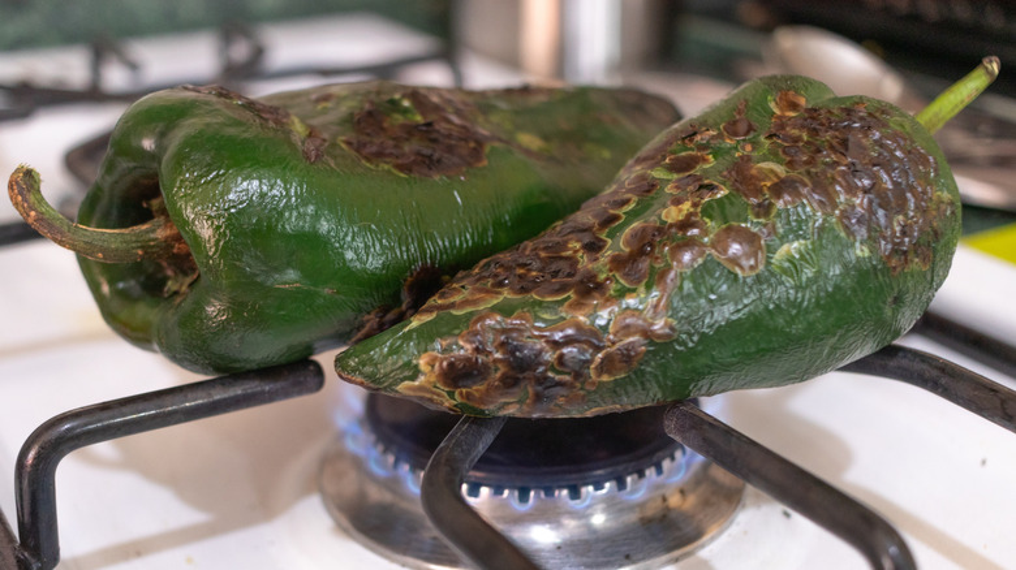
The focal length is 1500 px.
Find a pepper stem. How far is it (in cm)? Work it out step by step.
Position in the image: (87, 237)
Edges: (11, 199), (181, 253)
Apparent size = √((181 - 11)² + (253 - 199)²) = 178 px
True size ≈ 3.3 cm
Distance = focal length × true size / apparent size = 1500 × 3.3 / 178 = 27.8 cm
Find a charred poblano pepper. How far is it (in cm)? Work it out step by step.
Position in the image: (322, 207)
Edges: (51, 238), (676, 119)
Apparent size = √((676 - 51)² + (238 - 119)²) = 636 px
True size ≈ 12.0 cm
Distance = focal length × true size / apparent size = 1500 × 12.0 / 636 = 28.3 cm
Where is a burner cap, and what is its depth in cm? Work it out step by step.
Position in the image: (533, 447)
Edges: (369, 428), (674, 457)
Apparent size = √((674 - 369)² + (457 - 428)²) = 306 px
True size ≈ 5.8 cm
Distance = focal length × true size / apparent size = 1500 × 5.8 / 306 = 28.4 cm
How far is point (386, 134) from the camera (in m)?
0.298
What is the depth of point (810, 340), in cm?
26.4
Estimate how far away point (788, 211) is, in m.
0.262
